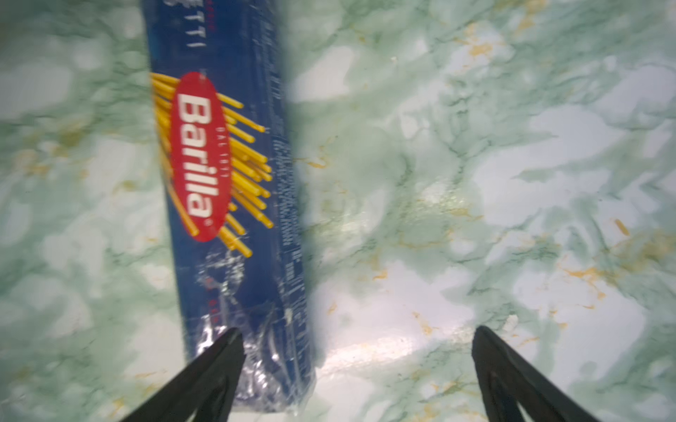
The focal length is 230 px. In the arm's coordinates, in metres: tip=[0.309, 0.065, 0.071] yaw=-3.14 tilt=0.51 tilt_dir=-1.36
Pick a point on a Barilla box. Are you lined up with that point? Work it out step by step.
Barilla box: pixel (212, 40)
Spot straight below the gripper: (364, 289)
Gap right in the image ≈ -0.079 m
Gap up in the image ≈ 0.133 m
Image right, in the arm's axes = (cos(yaw), sin(yaw)) = (cos(-3.14), sin(-3.14)) = (-1.000, -0.002)
Image up, in the arm's axes = (-sin(yaw), cos(yaw)) = (0.002, -1.000)
Move = gap right × image right + gap up × image up = -0.079 × (-1.000, -0.002) + 0.133 × (0.002, -1.000) = (0.079, -0.133) m
Goal = tip + move = (0.309, 0.065) + (0.079, -0.133) = (0.388, -0.068) m
Distance to move = √(0.079² + (-0.133)²) = 0.155 m
Lined up (within 0.02 m)? 0.155 ≥ 0.02, so no
